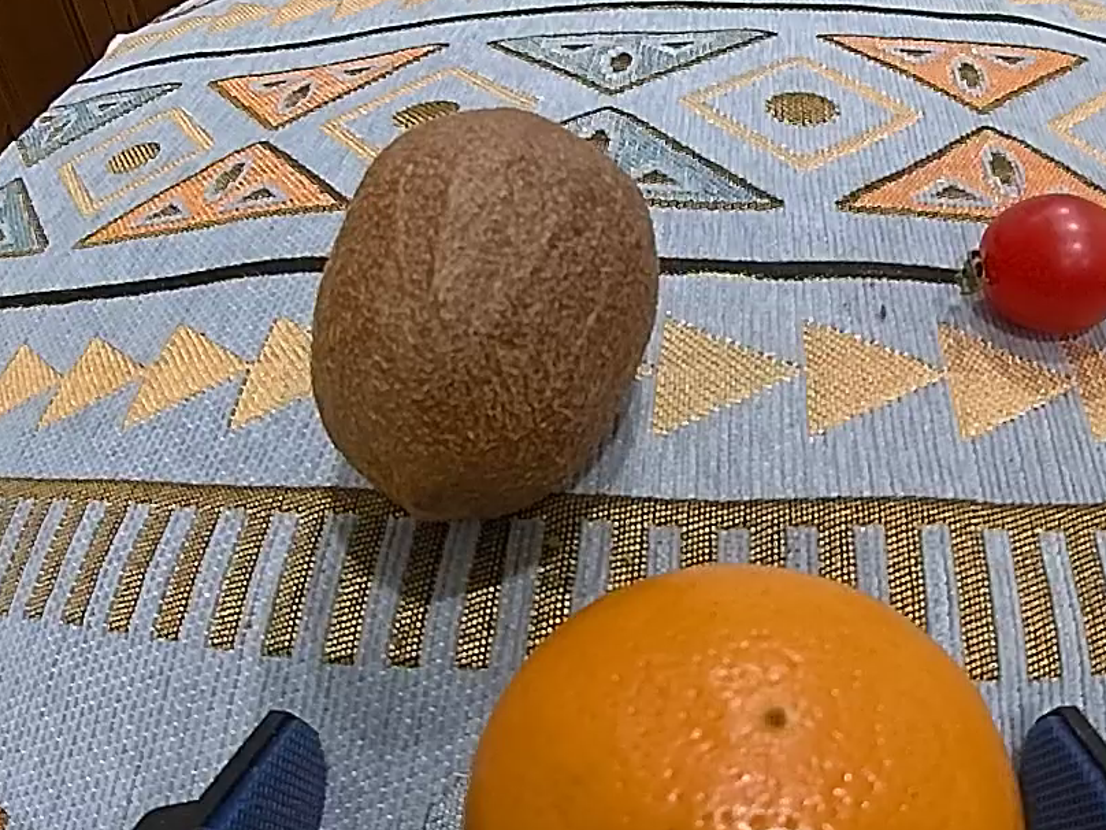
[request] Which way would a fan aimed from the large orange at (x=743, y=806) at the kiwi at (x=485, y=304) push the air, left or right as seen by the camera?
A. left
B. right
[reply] A.
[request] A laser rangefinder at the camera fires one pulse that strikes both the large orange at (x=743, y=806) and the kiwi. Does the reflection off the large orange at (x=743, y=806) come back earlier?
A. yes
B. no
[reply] A.
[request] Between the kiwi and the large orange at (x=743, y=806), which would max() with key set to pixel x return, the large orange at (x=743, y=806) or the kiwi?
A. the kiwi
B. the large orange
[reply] B.
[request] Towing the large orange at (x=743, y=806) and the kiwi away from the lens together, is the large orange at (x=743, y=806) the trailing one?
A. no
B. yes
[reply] B.
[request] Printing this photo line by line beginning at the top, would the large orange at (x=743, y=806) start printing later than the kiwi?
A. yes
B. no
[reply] A.
